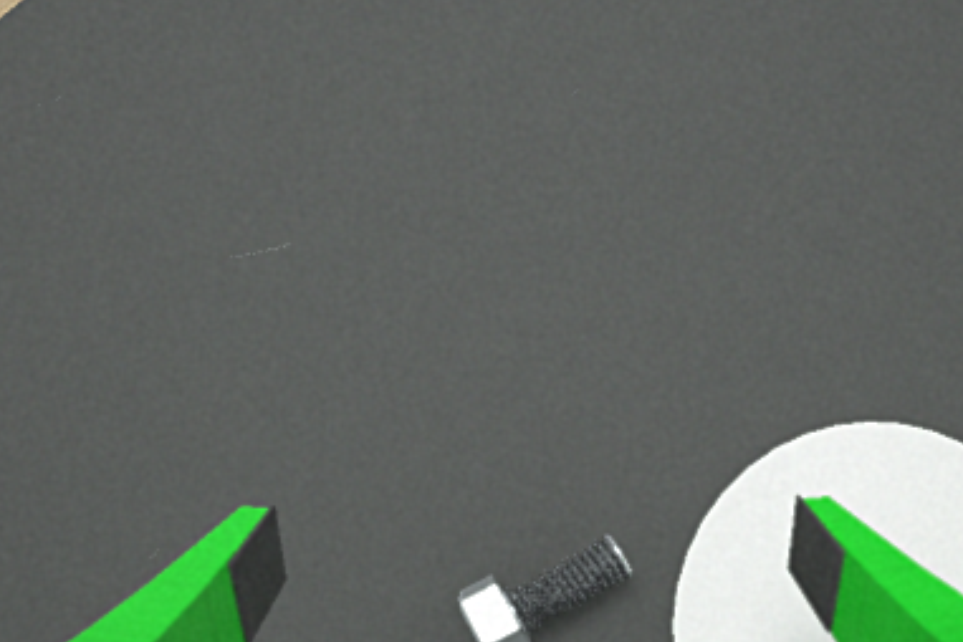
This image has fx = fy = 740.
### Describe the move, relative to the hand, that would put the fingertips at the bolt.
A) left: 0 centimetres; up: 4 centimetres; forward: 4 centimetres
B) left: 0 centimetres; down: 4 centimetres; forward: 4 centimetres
B

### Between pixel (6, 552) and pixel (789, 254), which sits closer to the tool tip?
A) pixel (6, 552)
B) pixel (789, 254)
B

